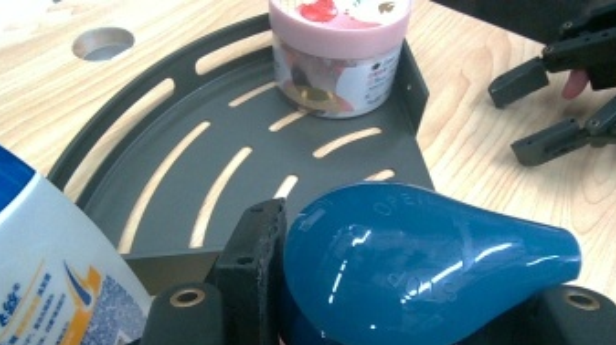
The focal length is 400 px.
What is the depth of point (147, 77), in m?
0.26
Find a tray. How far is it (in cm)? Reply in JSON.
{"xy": [203, 159], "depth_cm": 26.6}
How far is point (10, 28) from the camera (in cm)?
34.1
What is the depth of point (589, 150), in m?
0.29
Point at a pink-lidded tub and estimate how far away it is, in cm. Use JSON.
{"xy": [339, 37], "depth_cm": 23.8}
